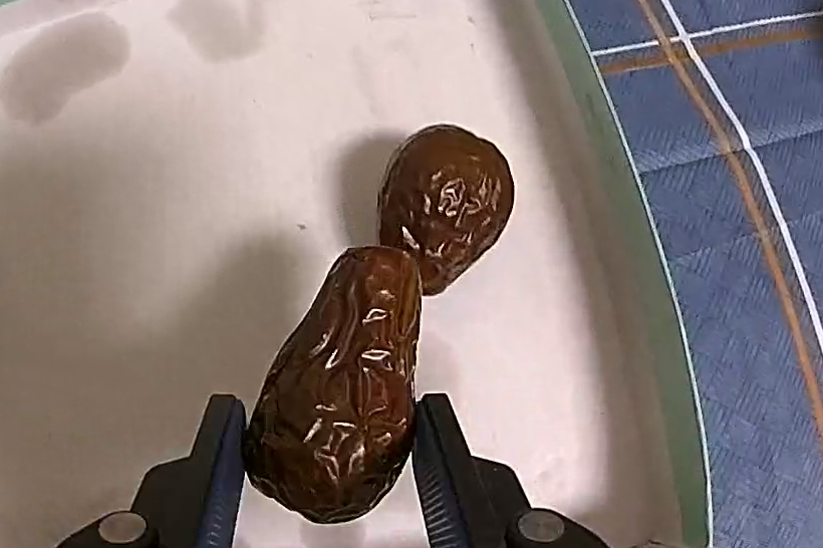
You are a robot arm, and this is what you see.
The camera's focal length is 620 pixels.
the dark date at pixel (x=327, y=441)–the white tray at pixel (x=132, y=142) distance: 14 centimetres
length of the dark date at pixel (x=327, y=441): 5 centimetres
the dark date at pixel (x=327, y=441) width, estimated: 3 centimetres
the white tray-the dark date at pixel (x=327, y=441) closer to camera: the dark date
